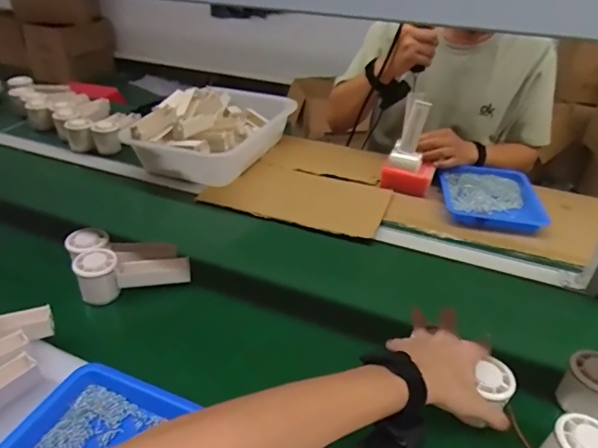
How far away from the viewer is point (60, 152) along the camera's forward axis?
3.174 ft

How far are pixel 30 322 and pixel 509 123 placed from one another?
39.43 inches

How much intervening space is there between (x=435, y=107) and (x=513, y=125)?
0.176 m

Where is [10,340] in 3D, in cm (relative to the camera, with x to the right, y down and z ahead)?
(-31.9, 12.9, 49.4)

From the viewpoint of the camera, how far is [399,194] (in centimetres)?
88.8

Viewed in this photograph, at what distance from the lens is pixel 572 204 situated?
0.948 meters

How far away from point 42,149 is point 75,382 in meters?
0.700

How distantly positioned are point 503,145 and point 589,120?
1.590m

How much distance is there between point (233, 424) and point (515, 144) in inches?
38.56

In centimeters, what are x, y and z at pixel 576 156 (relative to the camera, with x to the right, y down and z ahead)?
(139.4, -33.7, 238.2)

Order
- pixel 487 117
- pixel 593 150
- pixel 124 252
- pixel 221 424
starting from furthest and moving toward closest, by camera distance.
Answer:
1. pixel 593 150
2. pixel 487 117
3. pixel 124 252
4. pixel 221 424

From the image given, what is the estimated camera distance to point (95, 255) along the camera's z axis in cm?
60.9

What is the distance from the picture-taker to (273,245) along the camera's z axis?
78.5cm

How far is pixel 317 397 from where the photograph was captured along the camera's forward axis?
0.356 meters

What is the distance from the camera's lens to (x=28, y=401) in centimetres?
47.6

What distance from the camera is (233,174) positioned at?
2.963 ft

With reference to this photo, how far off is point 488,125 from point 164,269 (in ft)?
2.601

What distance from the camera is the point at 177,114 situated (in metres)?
0.915

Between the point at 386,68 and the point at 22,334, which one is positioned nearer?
the point at 22,334

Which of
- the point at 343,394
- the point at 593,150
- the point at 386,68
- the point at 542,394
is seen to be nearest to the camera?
the point at 343,394

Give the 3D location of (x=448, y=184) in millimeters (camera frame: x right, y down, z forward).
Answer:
(294, -78, 925)

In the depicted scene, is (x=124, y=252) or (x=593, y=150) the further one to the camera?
(x=593, y=150)

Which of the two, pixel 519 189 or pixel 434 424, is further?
pixel 519 189
